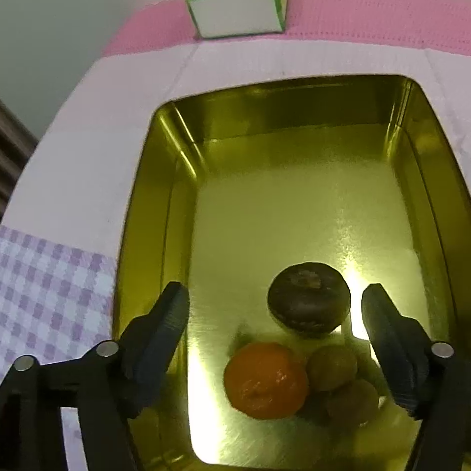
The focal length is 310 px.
If you pan a magnifier downward starting at the photo's top edge, which of the tangerine at pixel (265,379) or the dark brown round fruit at pixel (309,295) does it pass over first?
Answer: the dark brown round fruit
If y counts upward from the bottom of the image, does max(y of the tangerine at pixel (265,379), y of the dark brown round fruit at pixel (309,295)) equal the y of the tangerine at pixel (265,379)?
Answer: no
